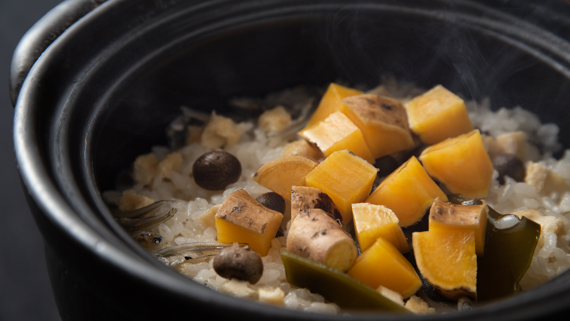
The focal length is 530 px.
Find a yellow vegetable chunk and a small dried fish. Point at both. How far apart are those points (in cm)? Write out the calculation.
Yellow vegetable chunk: at (407, 192), depth ~ 21.8 cm
Small dried fish: at (189, 251), depth ~ 20.8 cm
Offset in the image plane ~ 9.1 cm
Depth offset = 21.8 - 20.8 = 1.0 cm
Straight-line distance = sqrt(offset in the image plane**2 + depth offset**2) = sqrt(9.1**2 + 1.0**2) = 9.2 cm
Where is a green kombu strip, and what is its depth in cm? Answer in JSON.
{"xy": [334, 285], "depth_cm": 18.0}
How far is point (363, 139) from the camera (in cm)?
24.5
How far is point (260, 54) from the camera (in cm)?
29.0
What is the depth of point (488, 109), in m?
0.287
